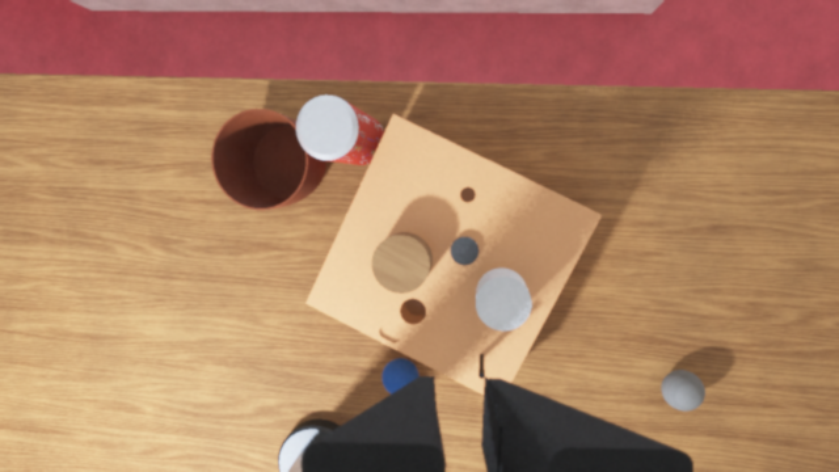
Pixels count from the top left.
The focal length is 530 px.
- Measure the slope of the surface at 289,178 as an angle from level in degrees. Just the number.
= 0
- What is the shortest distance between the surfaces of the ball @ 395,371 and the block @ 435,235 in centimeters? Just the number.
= 2.3
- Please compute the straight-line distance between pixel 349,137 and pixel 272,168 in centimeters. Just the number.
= 17.5
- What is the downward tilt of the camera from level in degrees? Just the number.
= 81
